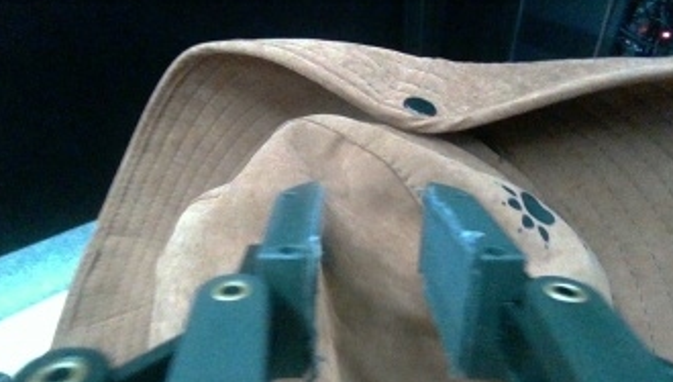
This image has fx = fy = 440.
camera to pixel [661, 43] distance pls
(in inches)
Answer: about 57.9 inches
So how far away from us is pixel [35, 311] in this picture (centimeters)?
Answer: about 43.6 centimeters
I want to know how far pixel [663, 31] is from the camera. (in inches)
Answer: about 56.5 inches
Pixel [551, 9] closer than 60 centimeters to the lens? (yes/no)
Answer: no
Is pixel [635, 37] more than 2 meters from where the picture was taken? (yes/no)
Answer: no
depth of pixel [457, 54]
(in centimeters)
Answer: about 144.7 centimeters
